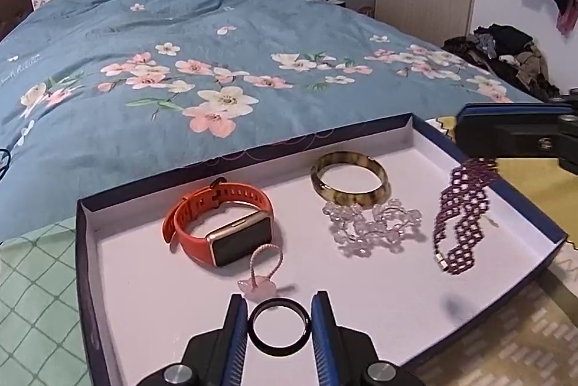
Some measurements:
Query: Is the measured width of the orange watch below 100 mm?
Options: Yes | No
Result: Yes
Query: From the orange watch at (x=232, y=242), in which camera directions and by how much does the tray at (x=147, y=298) lie? Left/right, up/down, forward/back please.
Options: 51 mm to the right / 34 mm down / 12 mm back | 51 mm to the right / 34 mm up / 12 mm back | 51 mm to the left / 34 mm down / 12 mm back | 51 mm to the left / 34 mm up / 12 mm back
Result: 51 mm to the left / 34 mm down / 12 mm back
